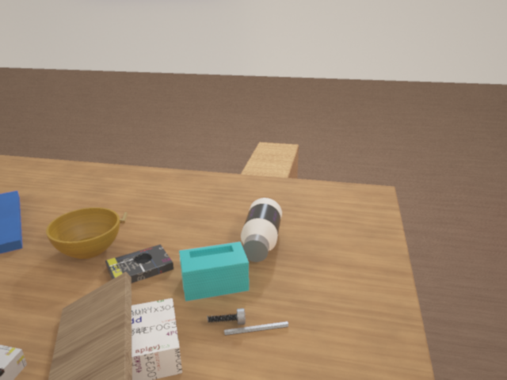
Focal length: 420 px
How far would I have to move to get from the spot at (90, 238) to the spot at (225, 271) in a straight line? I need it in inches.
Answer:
8 inches
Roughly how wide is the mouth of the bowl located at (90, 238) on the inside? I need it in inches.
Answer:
3 inches
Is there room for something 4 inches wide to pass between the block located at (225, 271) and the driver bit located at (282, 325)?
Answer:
no
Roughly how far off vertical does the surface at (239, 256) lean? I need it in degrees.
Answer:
90°
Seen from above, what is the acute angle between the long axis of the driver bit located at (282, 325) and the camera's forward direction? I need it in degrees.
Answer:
80°
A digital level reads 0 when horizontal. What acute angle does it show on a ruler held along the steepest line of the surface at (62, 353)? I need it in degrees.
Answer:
26°
